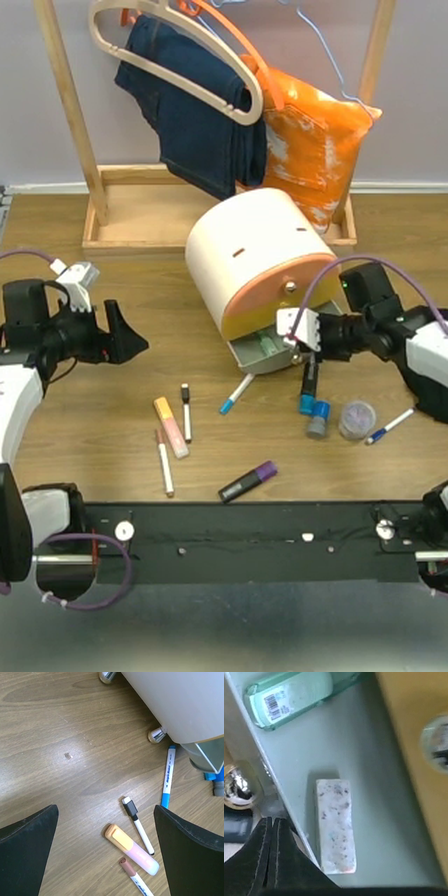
> the depth at the mint-green labelled stick at x=299, y=696? Round it.
~18 cm.
> Give the depth of the spot at x=299, y=725 relative to the camera. Round it.
~20 cm.
> Tell me: the spot at x=396, y=692 or the spot at x=360, y=780, which is nearer the camera?
The spot at x=396, y=692.
> For the log: distance between the spot at x=396, y=692 and the mint-green labelled stick at x=299, y=696? Round it.
~7 cm.
